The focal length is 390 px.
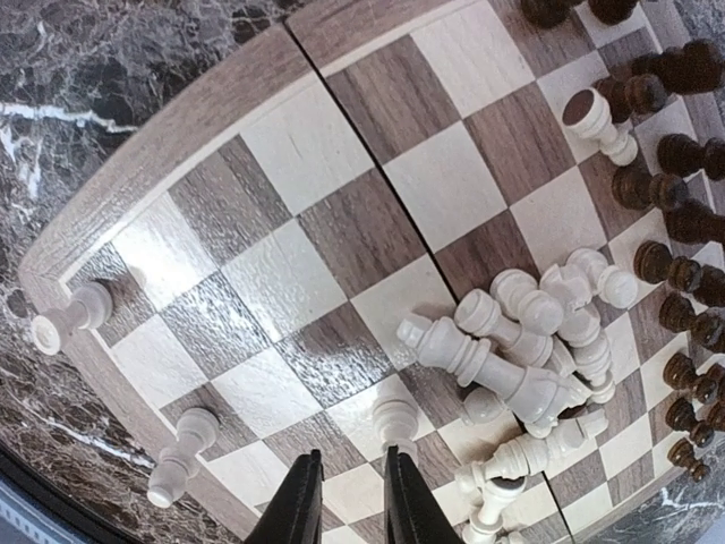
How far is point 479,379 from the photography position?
10.8 centimetres

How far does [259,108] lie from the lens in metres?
0.105

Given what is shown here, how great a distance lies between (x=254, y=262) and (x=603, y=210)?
0.118 m

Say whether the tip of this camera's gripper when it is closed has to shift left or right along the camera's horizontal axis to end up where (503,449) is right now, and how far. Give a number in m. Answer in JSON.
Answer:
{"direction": "right", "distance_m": 0.057}

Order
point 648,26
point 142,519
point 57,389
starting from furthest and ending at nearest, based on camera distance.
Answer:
point 142,519, point 57,389, point 648,26

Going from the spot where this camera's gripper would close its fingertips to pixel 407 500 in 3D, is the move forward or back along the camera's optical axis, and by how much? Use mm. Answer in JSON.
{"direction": "back", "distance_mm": 23}

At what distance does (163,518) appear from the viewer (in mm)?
187

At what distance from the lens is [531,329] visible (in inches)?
3.85

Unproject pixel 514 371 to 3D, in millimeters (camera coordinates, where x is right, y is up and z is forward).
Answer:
(48, -29, 105)

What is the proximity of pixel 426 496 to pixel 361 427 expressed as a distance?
65 millimetres

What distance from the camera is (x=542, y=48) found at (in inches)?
3.92

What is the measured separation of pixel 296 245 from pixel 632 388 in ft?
0.497

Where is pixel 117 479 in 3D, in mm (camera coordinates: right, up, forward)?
(-139, -123, 179)

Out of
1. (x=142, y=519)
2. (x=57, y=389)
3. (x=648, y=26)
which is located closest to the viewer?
(x=648, y=26)

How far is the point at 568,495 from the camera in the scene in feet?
0.489

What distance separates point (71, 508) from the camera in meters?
0.191

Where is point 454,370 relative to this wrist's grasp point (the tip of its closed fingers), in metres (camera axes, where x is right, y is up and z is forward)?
(0.030, 0.023, 0.015)

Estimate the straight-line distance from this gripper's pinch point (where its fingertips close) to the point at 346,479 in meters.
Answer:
0.058

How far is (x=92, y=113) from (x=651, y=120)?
0.218 meters

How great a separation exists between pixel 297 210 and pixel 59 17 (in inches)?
5.92

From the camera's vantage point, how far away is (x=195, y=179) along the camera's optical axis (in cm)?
11.1

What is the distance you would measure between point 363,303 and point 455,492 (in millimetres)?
97

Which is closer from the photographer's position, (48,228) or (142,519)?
(48,228)

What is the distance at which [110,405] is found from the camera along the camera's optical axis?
0.443 ft

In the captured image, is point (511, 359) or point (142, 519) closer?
point (511, 359)

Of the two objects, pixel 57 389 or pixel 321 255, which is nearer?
pixel 321 255

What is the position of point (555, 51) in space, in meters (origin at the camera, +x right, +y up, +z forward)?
(0.066, 0.071, 0.100)
